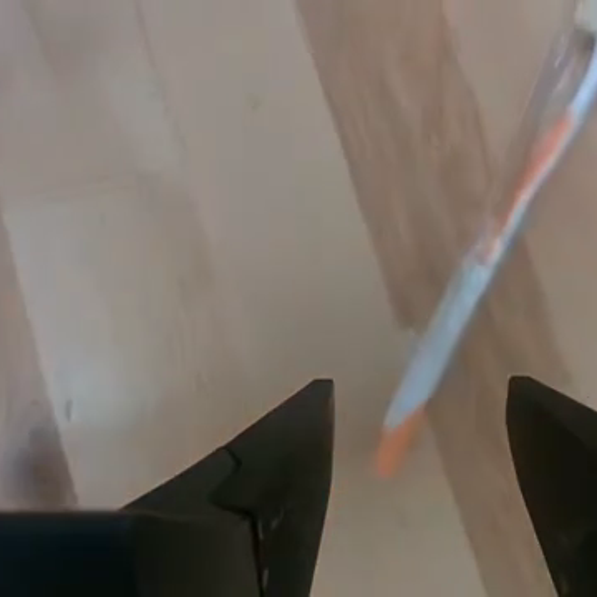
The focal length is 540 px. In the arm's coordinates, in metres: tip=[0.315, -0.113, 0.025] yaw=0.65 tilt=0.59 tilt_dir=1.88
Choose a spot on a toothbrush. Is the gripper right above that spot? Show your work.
Toothbrush: at (431, 367)
Going straight down, the gripper lands at: (386, 402)
Gap right in the image ~ 0.012 m
Gap up in the image ~ 0.010 m
Image right, in the arm's axes = (cos(yaw), sin(yaw)) = (cos(0.65), sin(0.65)) = (0.796, 0.605)
Image up, in the arm's axes = (-sin(yaw), cos(yaw)) = (-0.605, 0.796)
Move = gap right * image right + gap up * image up = 0.012 * (0.796, 0.605) + 0.010 * (-0.605, 0.796) = (0.004, 0.015) m
New position = tip + move = (0.315, -0.113) + (0.004, 0.015) = (0.319, -0.098) m
Distance to move = sqrt(0.004**2 + 0.015**2) = 0.016 m
Lined up (within 0.02 m)? 0.016 < 0.02, so yes
